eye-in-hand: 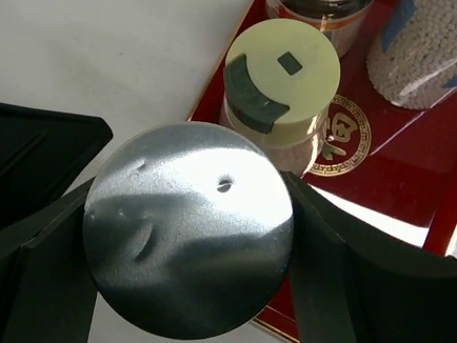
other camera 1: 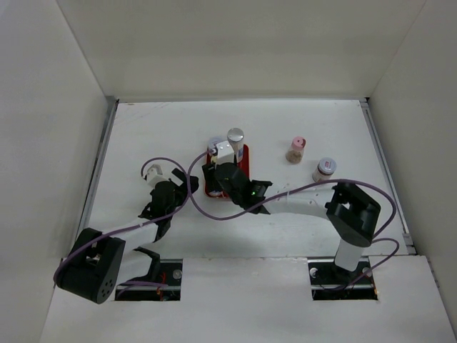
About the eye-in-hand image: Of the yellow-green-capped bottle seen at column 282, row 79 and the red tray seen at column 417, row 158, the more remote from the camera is the red tray.
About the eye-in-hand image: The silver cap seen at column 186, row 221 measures 54 millimetres across.
